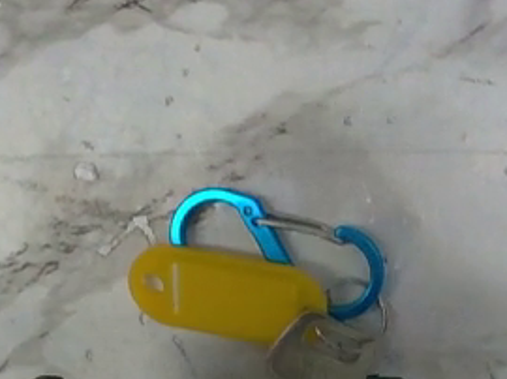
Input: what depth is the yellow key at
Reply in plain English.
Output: Approximately 17.6 cm.
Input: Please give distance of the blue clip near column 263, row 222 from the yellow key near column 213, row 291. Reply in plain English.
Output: I get 2.0 cm.
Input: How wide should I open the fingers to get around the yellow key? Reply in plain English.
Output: My estimate is 2.0 cm.
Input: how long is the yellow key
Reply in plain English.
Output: 4.8 cm end to end.
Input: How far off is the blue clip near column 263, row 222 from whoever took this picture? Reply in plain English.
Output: The depth is 17.6 cm.
